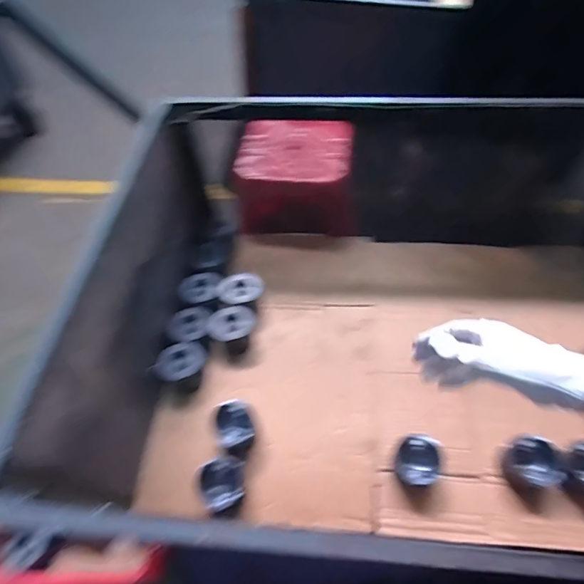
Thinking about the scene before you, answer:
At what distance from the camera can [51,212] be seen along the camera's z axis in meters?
1.731

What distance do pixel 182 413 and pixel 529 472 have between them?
0.690 m

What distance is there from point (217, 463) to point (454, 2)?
1165 millimetres

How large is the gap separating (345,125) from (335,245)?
1.019ft

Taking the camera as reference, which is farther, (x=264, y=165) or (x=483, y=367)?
(x=264, y=165)

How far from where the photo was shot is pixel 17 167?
1961 mm

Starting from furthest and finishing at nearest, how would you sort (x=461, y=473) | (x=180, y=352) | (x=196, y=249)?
(x=196, y=249) > (x=180, y=352) > (x=461, y=473)

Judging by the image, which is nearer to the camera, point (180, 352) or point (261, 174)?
point (180, 352)

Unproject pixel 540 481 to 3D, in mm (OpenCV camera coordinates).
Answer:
(430, 328, 706)

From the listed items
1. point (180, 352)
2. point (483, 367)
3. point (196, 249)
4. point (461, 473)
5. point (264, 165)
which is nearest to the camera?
point (483, 367)

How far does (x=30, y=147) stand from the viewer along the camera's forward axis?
1.966m

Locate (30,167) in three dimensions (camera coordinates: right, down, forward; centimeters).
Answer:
(-128.7, -61.1, 200.3)

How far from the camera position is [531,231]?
3.934ft

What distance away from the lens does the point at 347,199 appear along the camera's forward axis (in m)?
1.442

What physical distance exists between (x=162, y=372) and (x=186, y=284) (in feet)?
0.702

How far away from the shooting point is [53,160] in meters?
2.053

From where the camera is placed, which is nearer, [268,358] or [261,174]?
[268,358]

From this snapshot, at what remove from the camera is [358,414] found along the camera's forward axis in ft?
2.772

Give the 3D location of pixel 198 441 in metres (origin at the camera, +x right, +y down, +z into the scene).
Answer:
(-0.209, 0.332, 0.908)

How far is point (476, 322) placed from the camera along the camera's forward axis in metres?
0.424

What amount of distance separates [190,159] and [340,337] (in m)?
0.537

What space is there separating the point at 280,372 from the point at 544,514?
1.867 feet

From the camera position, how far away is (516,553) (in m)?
0.381
